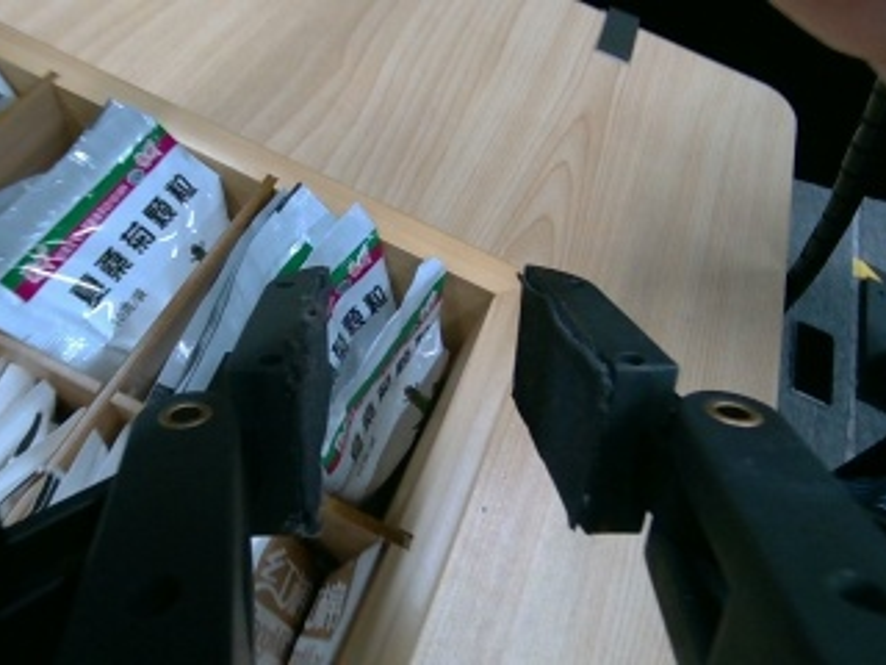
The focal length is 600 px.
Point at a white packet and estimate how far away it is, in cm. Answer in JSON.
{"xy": [67, 275], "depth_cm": 14.3}
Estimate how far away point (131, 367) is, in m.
0.133
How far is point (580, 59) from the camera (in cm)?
33.9
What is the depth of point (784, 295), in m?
0.296
